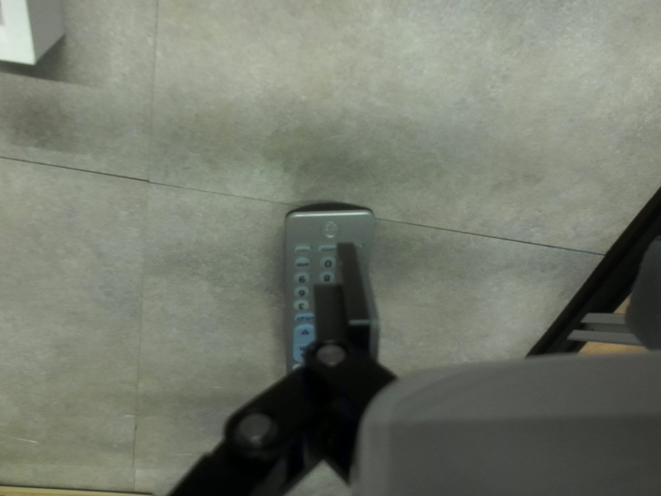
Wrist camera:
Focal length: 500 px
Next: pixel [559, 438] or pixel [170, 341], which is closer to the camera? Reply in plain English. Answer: That would be pixel [559, 438].
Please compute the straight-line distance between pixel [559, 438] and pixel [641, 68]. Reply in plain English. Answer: They're about 25.5 cm apart.
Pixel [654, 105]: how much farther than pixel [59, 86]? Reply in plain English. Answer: Pixel [654, 105] is farther by 4.4 cm.
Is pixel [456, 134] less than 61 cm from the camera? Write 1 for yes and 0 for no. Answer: 1
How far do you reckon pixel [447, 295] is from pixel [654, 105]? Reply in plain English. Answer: Estimated: 16.5 cm.
